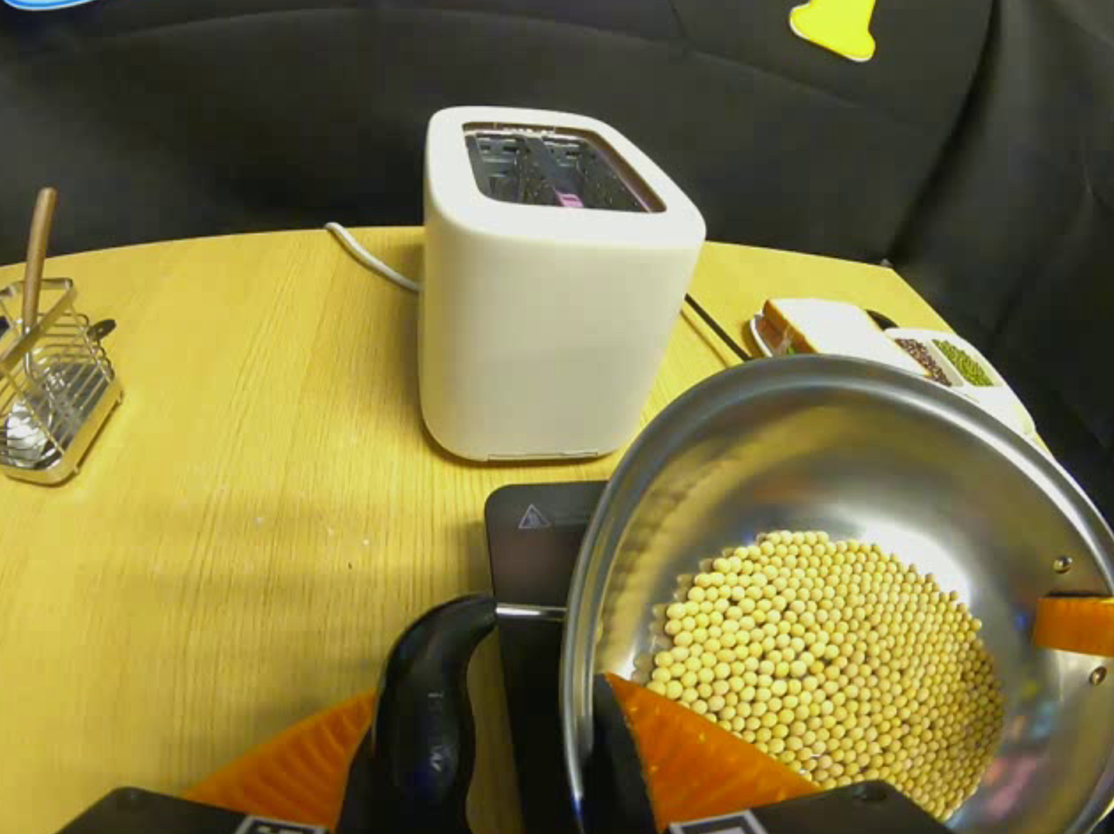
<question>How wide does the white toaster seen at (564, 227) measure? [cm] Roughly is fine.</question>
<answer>11 centimetres or so.</answer>
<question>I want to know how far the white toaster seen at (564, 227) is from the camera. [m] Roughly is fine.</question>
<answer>The depth is 0.21 metres.</answer>
